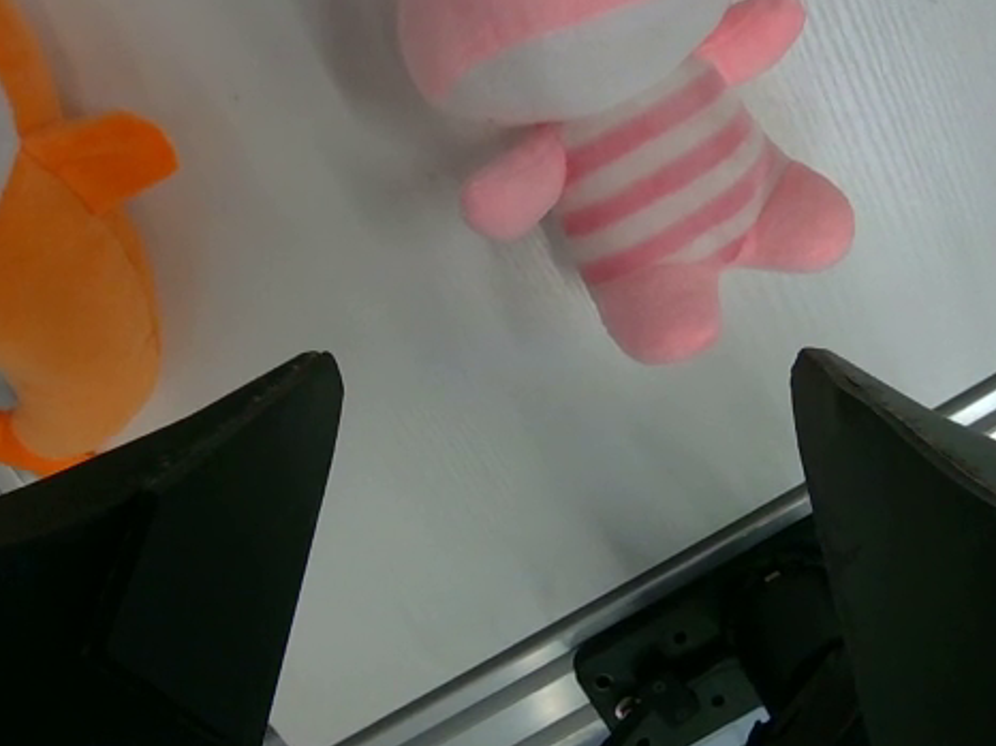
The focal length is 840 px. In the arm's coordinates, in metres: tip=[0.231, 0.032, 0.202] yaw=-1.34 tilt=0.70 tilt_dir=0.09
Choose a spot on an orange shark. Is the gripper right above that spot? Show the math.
Orange shark: at (13, 268)
Where the gripper would land: (517, 230)
Error right in the image: about -0.152 m
Error up in the image: about 0.003 m
Image right, in the arm's axes = (cos(yaw), sin(yaw)) = (cos(-1.34), sin(-1.34)) = (0.229, -0.973)
Image up, in the arm's axes = (-sin(yaw), cos(yaw)) = (0.973, 0.229)
Move = error right * image right + error up * image up = -0.152 * (0.229, -0.973) + 0.003 * (0.973, 0.229) = (-0.032, 0.149) m
Target = tip + move = (0.231, 0.032) + (-0.032, 0.149) = (0.199, 0.181) m
Length of the move = sqrt((-0.032)^2 + 0.149^2) = 0.152 m
Lined up (within 0.02 m)? 0.152 >= 0.02, so no
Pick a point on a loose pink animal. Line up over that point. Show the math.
Loose pink animal: at (590, 73)
Where the gripper would land: (517, 230)
Error right in the image: about 0.021 m
Error up in the image: about 0.057 m
Image right, in the arm's axes = (cos(yaw), sin(yaw)) = (cos(-1.34), sin(-1.34)) = (0.229, -0.973)
Image up, in the arm's axes = (-sin(yaw), cos(yaw)) = (0.973, 0.229)
Move = error right * image right + error up * image up = 0.021 * (0.229, -0.973) + 0.057 * (0.973, 0.229) = (0.060, -0.007) m
Target = tip + move = (0.231, 0.032) + (0.060, -0.007) = (0.291, 0.025) m
Length of the move = sqrt(0.060^2 + (-0.007)^2) = 0.060 m
Already lined up (within 0.02 m)? 0.060 >= 0.02, so no
